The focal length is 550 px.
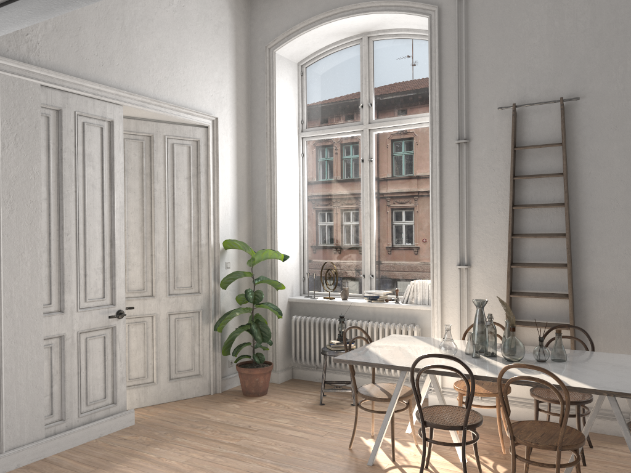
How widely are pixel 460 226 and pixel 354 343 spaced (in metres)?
1.69

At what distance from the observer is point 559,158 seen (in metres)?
4.65

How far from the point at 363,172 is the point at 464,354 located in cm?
274

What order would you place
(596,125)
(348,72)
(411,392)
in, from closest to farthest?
(411,392)
(596,125)
(348,72)

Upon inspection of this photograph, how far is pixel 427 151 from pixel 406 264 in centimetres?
122

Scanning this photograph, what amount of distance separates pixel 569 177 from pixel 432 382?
2111 millimetres

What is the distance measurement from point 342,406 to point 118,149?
315 cm

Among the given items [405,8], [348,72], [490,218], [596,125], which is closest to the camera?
[596,125]

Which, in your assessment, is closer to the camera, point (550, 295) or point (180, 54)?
point (550, 295)

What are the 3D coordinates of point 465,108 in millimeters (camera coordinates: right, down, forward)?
(1379, -1224, 5020)

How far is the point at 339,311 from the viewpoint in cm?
607

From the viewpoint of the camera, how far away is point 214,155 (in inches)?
227

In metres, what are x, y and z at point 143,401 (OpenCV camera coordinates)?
(-1.68, 1.57, 5.32)

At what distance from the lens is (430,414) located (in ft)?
12.0

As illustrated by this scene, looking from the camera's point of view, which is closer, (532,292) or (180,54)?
(532,292)

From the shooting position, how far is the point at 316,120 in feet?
21.2

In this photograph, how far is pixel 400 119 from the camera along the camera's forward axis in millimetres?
5912

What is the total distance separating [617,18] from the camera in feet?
14.5

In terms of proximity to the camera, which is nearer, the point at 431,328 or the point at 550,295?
the point at 550,295

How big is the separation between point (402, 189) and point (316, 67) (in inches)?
72.6

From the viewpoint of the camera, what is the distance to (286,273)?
20.7 feet

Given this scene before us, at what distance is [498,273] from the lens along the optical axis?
492cm

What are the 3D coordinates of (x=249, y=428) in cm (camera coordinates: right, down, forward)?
(-56, 161, 469)
